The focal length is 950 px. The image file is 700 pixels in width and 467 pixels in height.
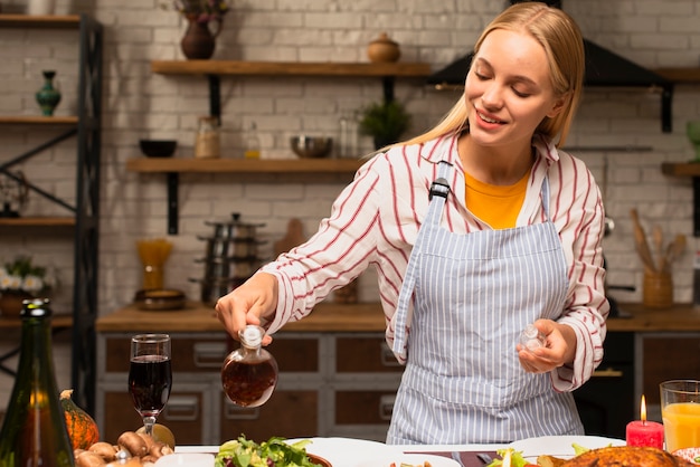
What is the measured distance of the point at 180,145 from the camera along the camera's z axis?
15.0ft

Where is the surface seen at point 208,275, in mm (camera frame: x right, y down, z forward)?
(-642, 190, 4293)

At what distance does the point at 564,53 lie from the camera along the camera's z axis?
76.1 inches

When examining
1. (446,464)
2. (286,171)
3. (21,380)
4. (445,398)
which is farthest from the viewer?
(286,171)

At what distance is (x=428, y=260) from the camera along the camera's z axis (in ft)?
6.55

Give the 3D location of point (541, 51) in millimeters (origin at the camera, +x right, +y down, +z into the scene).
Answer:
(383, -363, 1890)

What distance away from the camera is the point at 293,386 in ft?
12.9

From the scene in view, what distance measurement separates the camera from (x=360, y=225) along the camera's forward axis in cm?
203

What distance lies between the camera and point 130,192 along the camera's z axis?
4.57 m

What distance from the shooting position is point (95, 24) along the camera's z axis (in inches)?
173

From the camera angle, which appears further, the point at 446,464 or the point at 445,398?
the point at 445,398

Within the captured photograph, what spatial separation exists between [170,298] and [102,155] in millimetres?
868

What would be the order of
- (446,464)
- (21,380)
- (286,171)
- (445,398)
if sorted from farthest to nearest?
(286,171) → (445,398) → (446,464) → (21,380)

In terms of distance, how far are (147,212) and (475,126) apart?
9.68 feet

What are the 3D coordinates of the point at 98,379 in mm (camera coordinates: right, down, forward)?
(-1040, 605, 3918)

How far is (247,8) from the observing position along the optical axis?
14.9 ft

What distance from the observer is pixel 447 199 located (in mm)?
2035

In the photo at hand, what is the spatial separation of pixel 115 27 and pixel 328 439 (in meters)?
3.31

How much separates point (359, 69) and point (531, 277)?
2539 millimetres

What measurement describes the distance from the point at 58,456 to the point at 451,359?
0.98 meters

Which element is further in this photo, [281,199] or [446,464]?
[281,199]

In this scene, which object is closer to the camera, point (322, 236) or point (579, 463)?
point (579, 463)

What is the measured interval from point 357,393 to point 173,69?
1.69m
